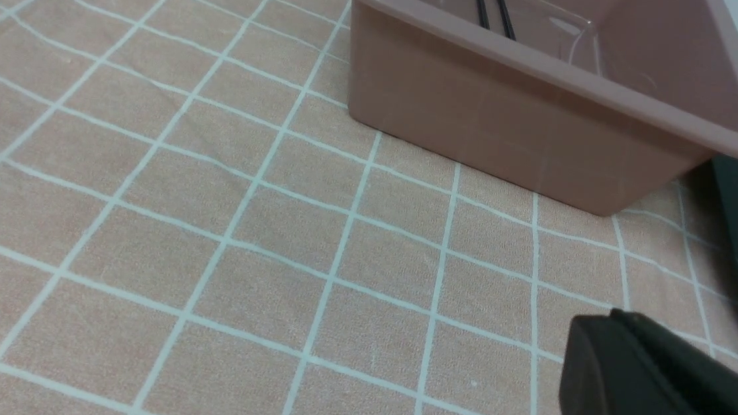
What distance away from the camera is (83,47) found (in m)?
0.304

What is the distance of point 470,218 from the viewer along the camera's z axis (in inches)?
11.98

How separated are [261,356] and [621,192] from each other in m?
0.204

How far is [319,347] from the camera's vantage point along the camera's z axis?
23.3cm

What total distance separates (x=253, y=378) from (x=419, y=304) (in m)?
0.080

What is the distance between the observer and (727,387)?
93 mm

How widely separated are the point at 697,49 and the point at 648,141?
0.116 m

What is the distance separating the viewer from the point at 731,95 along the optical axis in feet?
0.993

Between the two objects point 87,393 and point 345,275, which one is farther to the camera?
point 345,275

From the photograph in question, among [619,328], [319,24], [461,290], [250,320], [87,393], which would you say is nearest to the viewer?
[619,328]

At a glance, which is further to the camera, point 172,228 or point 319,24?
point 319,24

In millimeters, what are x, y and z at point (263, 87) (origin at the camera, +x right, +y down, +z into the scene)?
(-57, -65, 325)

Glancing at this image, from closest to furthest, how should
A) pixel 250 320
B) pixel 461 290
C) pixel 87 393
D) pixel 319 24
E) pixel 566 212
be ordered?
pixel 87 393, pixel 250 320, pixel 461 290, pixel 566 212, pixel 319 24

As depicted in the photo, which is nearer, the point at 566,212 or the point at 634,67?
the point at 566,212

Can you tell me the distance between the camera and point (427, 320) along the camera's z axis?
0.255 meters

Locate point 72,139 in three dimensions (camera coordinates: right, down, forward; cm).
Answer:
(-12.9, -3.0, 26.4)

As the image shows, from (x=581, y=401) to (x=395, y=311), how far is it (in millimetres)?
154

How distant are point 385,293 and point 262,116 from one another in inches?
4.56

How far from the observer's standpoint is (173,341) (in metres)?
0.217

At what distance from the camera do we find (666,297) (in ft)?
1.010

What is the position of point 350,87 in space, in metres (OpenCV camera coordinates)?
(-0.010, -0.062, 0.309)

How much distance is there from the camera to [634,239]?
0.331 meters

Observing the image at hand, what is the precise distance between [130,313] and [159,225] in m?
0.042
